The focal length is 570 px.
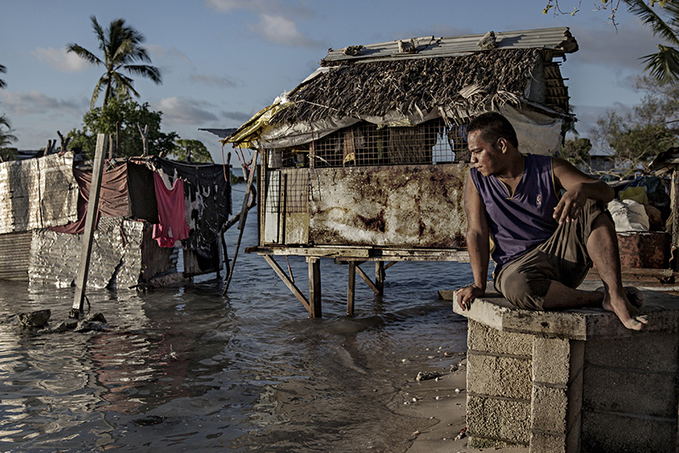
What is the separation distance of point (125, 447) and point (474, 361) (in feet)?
11.7

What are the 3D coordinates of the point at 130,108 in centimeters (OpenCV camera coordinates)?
(-1016, -575, 2757)

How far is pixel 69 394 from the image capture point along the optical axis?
714 cm

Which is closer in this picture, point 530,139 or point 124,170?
point 530,139

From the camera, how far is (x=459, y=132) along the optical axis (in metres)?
9.81

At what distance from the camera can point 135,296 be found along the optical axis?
13690 millimetres

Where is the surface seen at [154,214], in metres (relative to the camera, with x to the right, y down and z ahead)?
(-4.66, -0.29, 14.28)

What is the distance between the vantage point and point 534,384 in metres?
3.49

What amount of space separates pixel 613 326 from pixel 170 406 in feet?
17.0

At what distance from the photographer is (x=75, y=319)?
36.0 feet

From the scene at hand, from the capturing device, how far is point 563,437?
3.45m

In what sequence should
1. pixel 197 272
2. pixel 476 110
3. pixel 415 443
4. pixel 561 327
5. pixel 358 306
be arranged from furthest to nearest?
pixel 197 272, pixel 358 306, pixel 476 110, pixel 415 443, pixel 561 327

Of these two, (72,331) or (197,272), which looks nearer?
(72,331)

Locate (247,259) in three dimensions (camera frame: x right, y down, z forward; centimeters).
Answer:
(-349, 125, 2144)

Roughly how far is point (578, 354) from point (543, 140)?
637 cm

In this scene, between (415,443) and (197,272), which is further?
(197,272)

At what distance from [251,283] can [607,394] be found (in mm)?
13447

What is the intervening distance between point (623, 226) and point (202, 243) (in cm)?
1071

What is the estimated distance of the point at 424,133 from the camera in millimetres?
10036

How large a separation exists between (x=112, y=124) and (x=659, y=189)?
22.8m

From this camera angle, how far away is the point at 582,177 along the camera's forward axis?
11.9 ft

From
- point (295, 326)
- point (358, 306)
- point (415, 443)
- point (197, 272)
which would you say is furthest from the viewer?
point (197, 272)

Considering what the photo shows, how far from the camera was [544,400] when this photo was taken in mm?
3459
